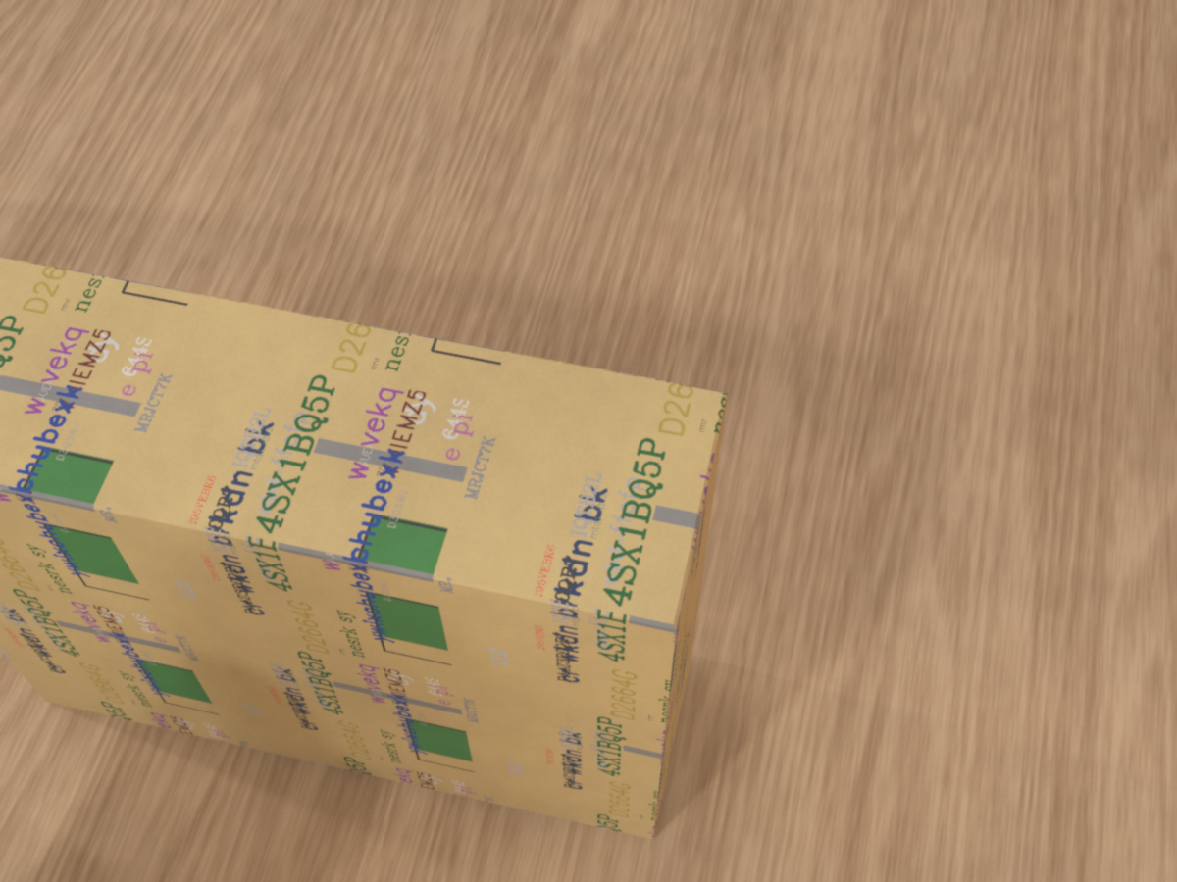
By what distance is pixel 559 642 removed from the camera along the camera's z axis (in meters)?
0.33

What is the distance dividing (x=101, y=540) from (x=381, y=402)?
0.244 ft

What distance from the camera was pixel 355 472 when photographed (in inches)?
13.06

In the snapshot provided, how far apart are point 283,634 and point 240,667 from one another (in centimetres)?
3.7

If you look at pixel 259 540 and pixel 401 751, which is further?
pixel 401 751

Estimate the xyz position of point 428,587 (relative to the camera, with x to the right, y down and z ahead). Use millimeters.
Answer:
(-36, 33, 322)

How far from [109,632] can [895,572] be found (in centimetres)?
25.5

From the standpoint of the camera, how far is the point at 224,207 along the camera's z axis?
0.58 metres

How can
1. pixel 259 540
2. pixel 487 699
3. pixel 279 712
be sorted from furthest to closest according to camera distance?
pixel 279 712, pixel 487 699, pixel 259 540

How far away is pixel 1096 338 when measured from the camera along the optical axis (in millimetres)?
542

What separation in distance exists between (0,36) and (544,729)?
432 mm

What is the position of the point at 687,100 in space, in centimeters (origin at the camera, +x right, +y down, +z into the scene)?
(4.2, -14.4, 60.9)

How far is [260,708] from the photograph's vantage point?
422 millimetres

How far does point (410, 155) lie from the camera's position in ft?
1.95

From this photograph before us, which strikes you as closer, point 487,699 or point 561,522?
point 561,522

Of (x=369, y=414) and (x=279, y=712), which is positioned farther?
(x=279, y=712)

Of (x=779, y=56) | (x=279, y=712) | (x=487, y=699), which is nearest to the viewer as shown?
(x=487, y=699)

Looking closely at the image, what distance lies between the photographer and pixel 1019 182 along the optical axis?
1.914 feet

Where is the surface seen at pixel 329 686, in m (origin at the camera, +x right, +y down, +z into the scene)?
(-0.071, 0.067, 0.393)

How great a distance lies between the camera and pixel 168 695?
0.43m

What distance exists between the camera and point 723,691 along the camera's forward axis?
1.538ft

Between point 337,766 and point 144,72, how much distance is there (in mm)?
329

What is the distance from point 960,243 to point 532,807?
28.0cm
